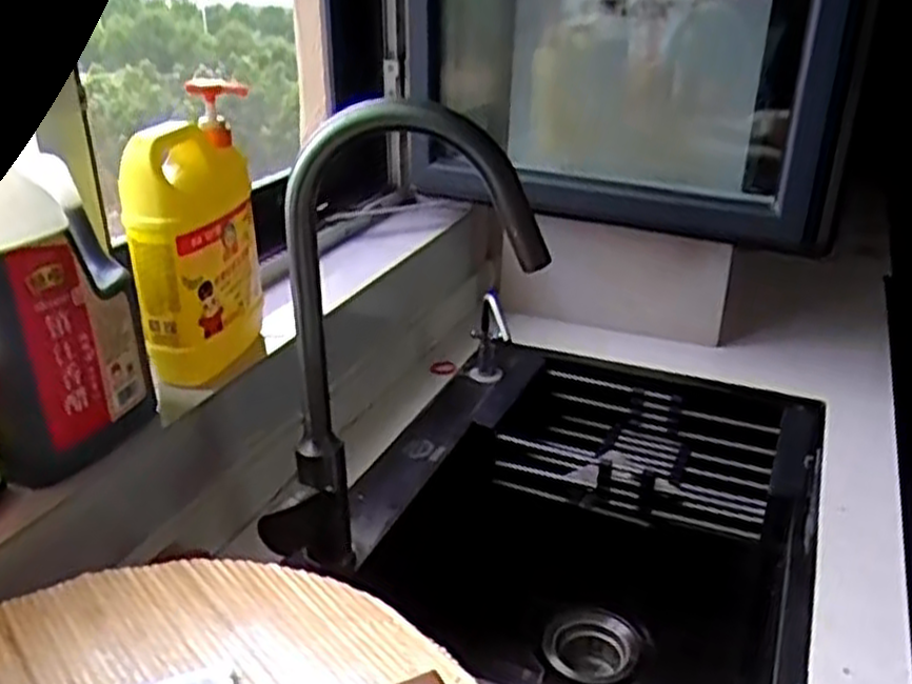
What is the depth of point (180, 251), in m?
0.758
